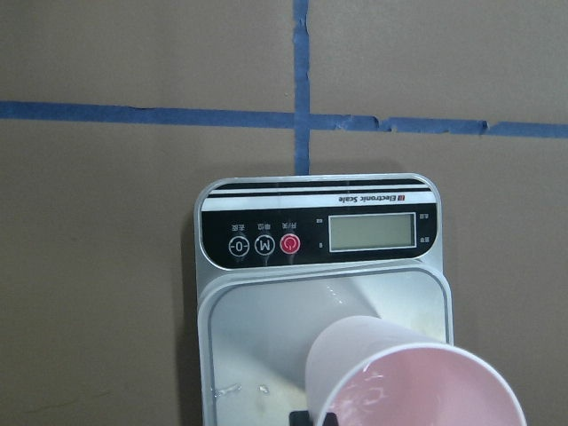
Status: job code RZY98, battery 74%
> What distance separates the cup seen at x=417, y=382 from the scale seen at x=311, y=234?
approx. 3.8 inches
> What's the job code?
The job code is RZY98.
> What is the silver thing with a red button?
It is an electronic scale.
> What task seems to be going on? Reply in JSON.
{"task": "handling a cup over an electronic scale, possibly to weigh or pour something"}
> Depth of the cup seen at x=417, y=382 from the viewer?
approx. 8.4 inches
> Does the spot at pixel x=510, y=297 sit beyond the 15 inches mark from the camera?
no
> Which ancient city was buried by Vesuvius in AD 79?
Pompeii
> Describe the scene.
A silver electronic scale sits on a brown surface marked with crossing strips of blue tape. A white cup with a pinkish inside is tilted over the scale's platform, which has a few wet-looking spots on it.
